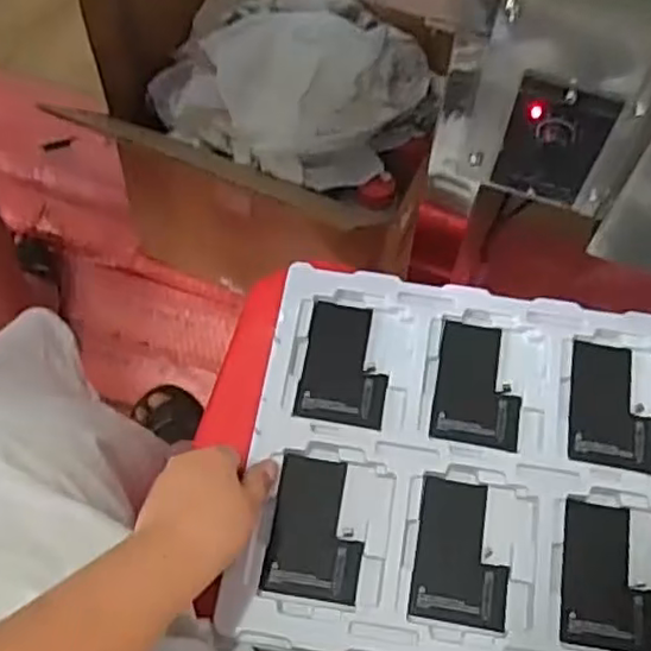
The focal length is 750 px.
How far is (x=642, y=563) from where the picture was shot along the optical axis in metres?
0.494

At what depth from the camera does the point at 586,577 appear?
490 mm

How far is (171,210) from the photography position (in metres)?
1.013

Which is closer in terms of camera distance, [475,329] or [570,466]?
[570,466]

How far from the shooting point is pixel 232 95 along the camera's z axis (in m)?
0.873

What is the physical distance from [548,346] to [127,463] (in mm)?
326

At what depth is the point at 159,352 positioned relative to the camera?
109.6cm

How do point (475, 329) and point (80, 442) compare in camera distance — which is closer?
point (80, 442)

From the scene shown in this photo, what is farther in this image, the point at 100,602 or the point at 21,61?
the point at 21,61

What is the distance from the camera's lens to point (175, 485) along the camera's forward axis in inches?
17.35

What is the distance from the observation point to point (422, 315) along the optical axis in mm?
571

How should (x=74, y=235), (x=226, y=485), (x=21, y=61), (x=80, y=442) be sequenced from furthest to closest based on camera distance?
(x=21, y=61) > (x=74, y=235) > (x=80, y=442) > (x=226, y=485)

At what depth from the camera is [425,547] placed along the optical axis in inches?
19.85

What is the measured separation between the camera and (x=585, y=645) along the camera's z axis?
1.539 ft

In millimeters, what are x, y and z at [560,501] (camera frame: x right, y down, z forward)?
(162, 122, 507)

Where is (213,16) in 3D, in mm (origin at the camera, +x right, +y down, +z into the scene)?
(-144, -397, 995)

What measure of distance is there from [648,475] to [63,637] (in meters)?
0.396

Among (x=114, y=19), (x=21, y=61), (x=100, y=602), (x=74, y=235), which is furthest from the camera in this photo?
(x=21, y=61)

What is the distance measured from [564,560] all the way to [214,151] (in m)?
0.628

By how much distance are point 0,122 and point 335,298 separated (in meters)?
0.907

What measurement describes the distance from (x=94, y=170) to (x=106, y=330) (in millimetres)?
285

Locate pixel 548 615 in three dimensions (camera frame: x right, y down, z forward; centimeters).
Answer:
(14.5, 18.9, 47.5)

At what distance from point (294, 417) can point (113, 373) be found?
60.1cm
